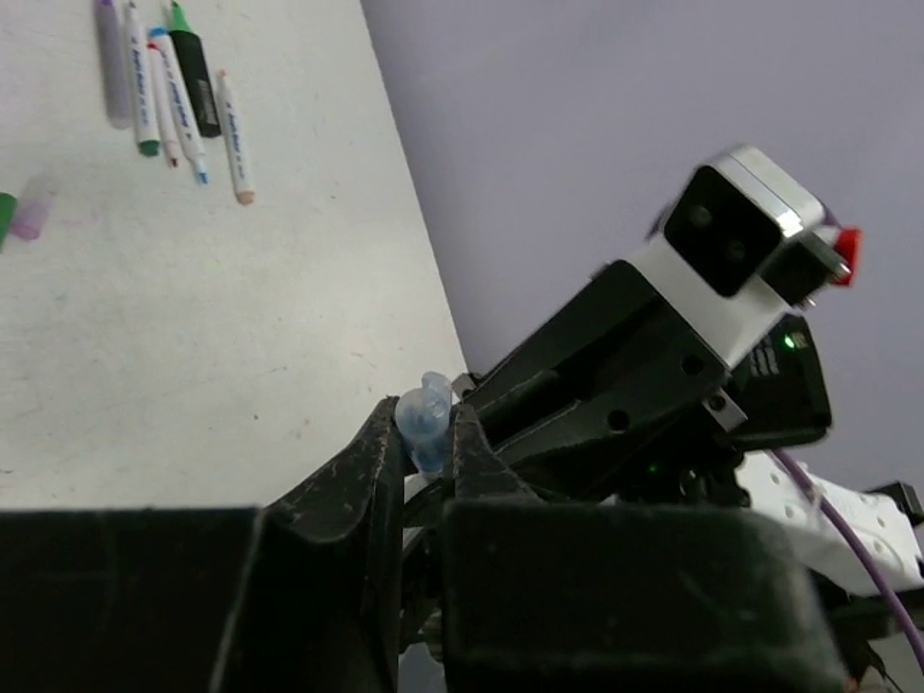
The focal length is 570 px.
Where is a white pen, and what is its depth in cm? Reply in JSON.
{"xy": [238, 159], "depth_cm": 45.1}
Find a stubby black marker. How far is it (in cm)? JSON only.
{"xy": [188, 44], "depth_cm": 41.7}
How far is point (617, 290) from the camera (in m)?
0.214
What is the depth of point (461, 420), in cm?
12.7
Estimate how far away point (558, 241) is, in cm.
74.8
